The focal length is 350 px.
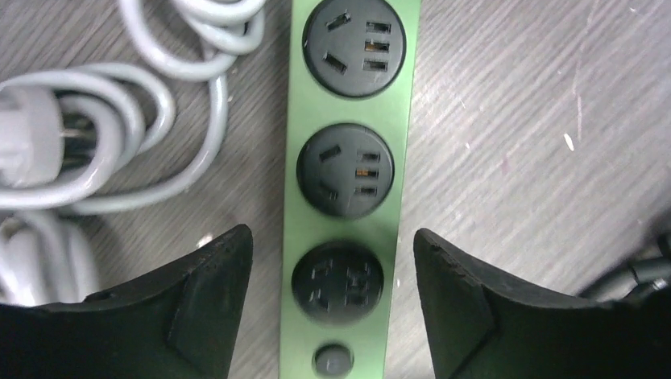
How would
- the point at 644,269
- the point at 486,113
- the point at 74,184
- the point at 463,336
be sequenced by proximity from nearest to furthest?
the point at 463,336 → the point at 74,184 → the point at 486,113 → the point at 644,269

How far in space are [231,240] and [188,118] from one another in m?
0.062

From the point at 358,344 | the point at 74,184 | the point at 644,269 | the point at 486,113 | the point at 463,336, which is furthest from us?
the point at 644,269

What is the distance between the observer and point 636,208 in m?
0.185

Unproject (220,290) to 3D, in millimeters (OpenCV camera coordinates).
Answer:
(-36, 31, 108)

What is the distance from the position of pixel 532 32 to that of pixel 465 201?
0.275 ft

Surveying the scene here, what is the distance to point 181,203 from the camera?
156 mm

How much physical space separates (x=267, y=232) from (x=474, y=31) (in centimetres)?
13.1

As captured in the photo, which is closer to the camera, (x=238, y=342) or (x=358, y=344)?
(x=358, y=344)

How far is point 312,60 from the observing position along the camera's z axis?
4.67 inches

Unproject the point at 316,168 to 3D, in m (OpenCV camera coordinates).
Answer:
(-0.007, -0.007, 0.125)

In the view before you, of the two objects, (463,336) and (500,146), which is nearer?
(463,336)

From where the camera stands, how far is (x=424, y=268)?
0.419 ft

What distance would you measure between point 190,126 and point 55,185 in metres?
0.053

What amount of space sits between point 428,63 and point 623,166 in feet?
0.392

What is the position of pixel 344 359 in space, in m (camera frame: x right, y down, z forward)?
(0.004, 0.069, 0.141)

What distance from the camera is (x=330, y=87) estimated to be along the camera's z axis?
121mm

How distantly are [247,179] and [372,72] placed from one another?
2.89 inches

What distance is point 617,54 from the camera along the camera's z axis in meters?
0.165

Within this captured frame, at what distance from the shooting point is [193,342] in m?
0.088

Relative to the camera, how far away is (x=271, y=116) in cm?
15.3

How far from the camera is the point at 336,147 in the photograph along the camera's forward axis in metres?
0.125
